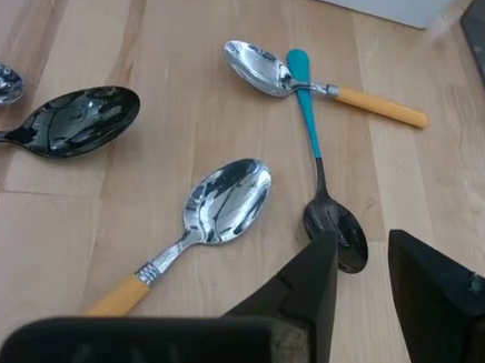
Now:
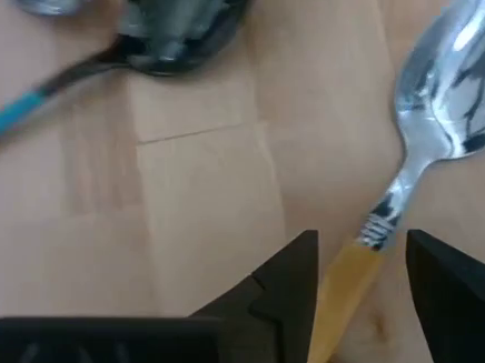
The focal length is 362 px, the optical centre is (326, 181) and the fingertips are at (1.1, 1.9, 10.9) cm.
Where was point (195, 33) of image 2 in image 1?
[76, 139]
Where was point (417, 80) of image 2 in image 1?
[196, 194]
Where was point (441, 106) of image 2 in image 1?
[204, 210]
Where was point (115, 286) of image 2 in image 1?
out of view
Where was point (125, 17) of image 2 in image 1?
[32, 118]
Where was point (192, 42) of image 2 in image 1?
[73, 143]
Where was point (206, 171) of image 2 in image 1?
[46, 219]
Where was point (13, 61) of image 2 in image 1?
out of view
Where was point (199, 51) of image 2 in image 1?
[75, 150]
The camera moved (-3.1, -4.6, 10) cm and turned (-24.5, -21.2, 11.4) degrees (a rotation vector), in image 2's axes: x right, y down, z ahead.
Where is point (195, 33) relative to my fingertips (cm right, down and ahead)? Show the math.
In image 1: (76, 139)
Lens distortion: small, but the shift is too small to rely on once the turn is undone
Depth ≈ 11.2 cm
Right of the camera = (x - centre x) × depth / focal length = (195 - 326) × 11.2 / 362 = -4.1 cm
Down from the camera = (y - centre y) × depth / focal length = (33 - 181) × 11.2 / 362 = -4.6 cm
Offset = (right, down, depth) - fingertips = (-4.1, -4.6, 11.2) - (1.1, 1.9, 10.9) = (-5.2, -6.5, 0.3) cm
Between the fingers? no
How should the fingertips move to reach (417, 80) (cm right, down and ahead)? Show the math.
In image 1: (196, 194)
Lens distortion: small
Corrected for the turn = (196, 194) rotated by (24.5, 21.2, -11.4) degrees = (322, 48)
Shift in x = 322 - 417 = -95 px
Pixels from centre = 322 - 326 = -4 px
Depth = (focal length × move right - pixels from centre × move ahead) / shift = (362 × (-3.1) - (-4) × 10) / (-95) = (-1122.2 - (-40)) / (-95) = -1082.2 / (-95) = 11.4 cm
Right of the camera = (x - centre x) × depth / focal length = (417 - 326) × 11.4 / 362 = 2.9 cm
Down from the camera = (y - centre y) × depth / focal length = (80 - 181) × 11.4 / 362 = -3.2 cm
Offset = (right, down, depth) - fingertips = (2.9, -3.2, 11.4) - (1.1, 1.9, 10.9) = (1.8, -5.1, 0.5) cm
Between the fingers? no
